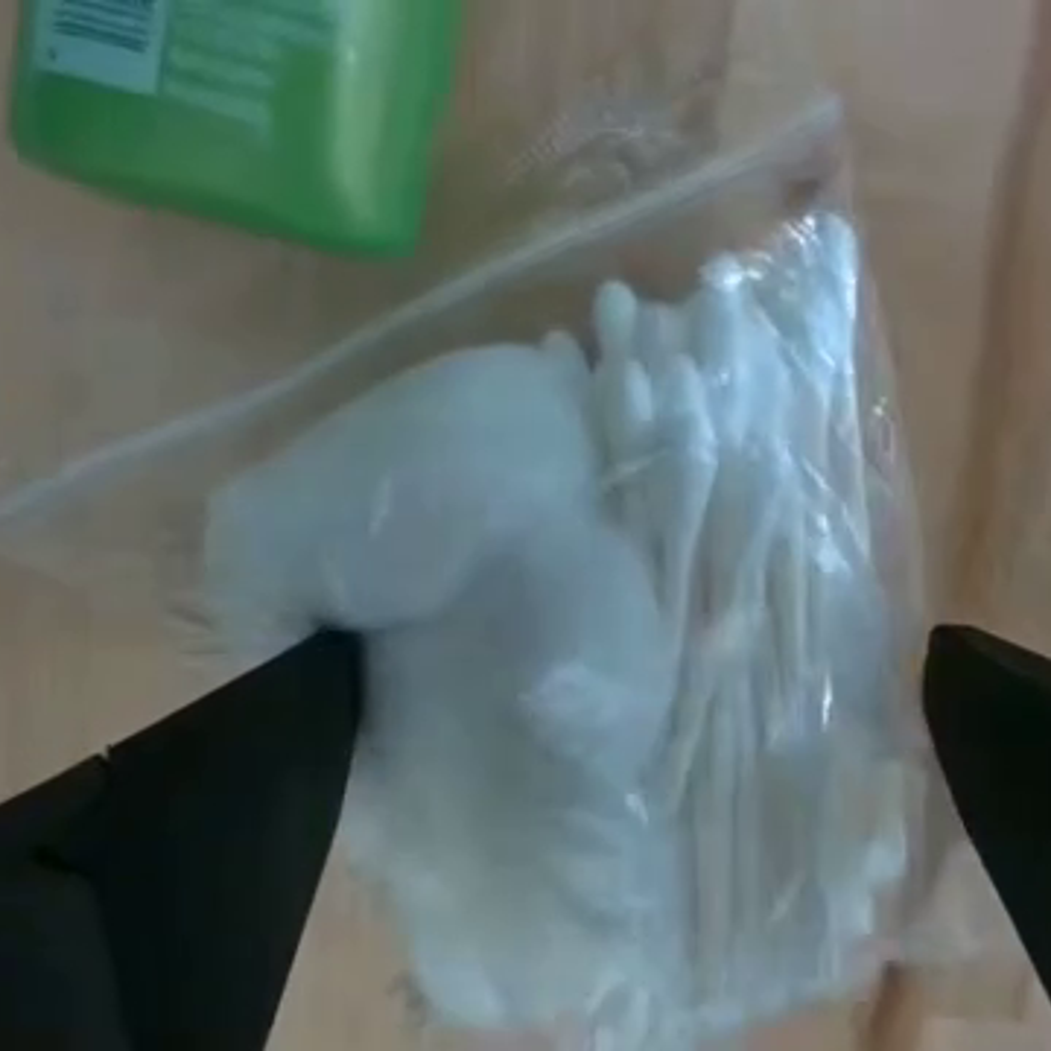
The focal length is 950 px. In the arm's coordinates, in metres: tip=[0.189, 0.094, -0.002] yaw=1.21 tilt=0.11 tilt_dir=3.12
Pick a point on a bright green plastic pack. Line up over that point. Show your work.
Bright green plastic pack: at (237, 94)
Where the gripper would land: (666, 688)
Error right in the picture ≈ -0.037 m
Error up in the picture ≈ 0.060 m
Picture right, in the arm's axes = (cos(yaw), sin(yaw)) = (cos(1.21), sin(1.21)) = (0.353, 0.936)
Picture up, in the arm's axes = (-sin(yaw), cos(yaw)) = (-0.936, 0.353)
Move = error right × picture right + error up × picture up = -0.037 × (0.353, 0.936) + 0.060 × (-0.936, 0.353) = (-0.069, -0.013) m
Target = tip + move = (0.189, 0.094) + (-0.069, -0.013) = (0.120, 0.081) m
Distance to move = √((-0.069)² + (-0.013)²) = 0.070 m
Lined up to begin with (within 0.02 m)? 0.070 ≥ 0.02, so no
